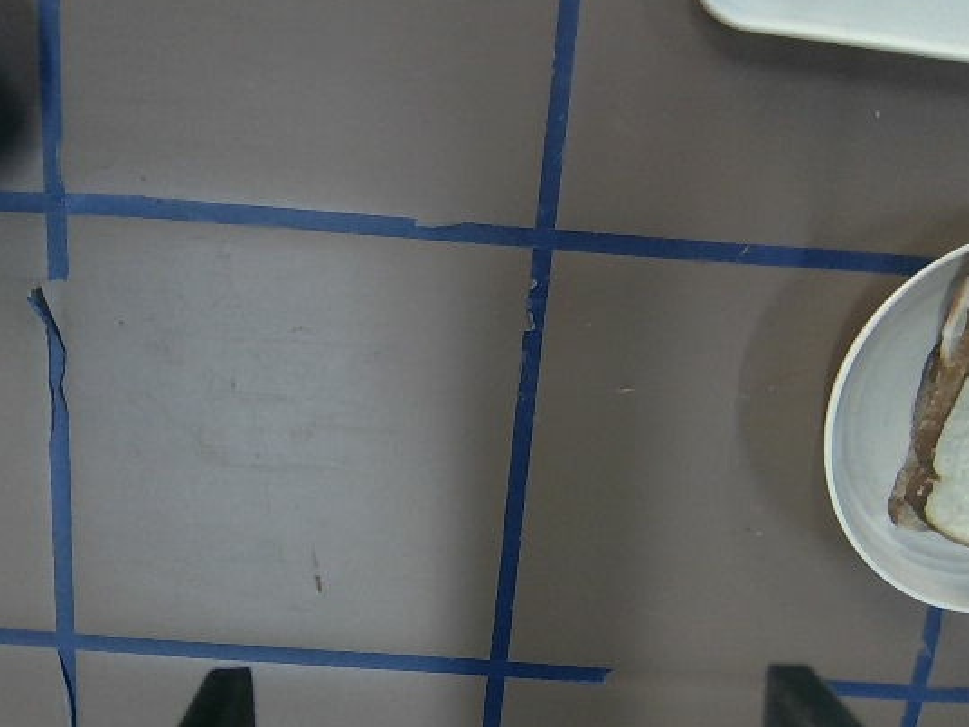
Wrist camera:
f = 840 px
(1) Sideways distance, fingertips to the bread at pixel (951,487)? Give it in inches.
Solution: right 9.8
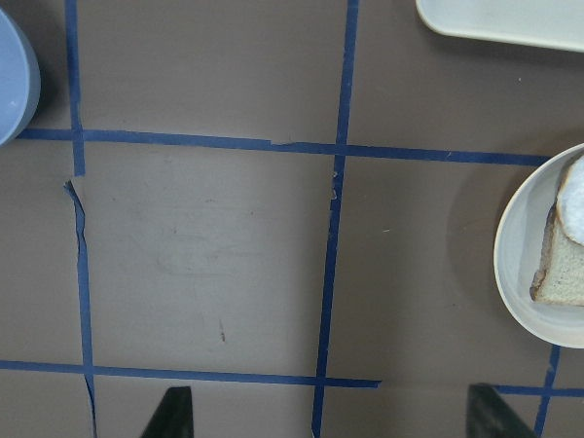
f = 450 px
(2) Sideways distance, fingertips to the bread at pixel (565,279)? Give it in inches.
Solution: right 9.8
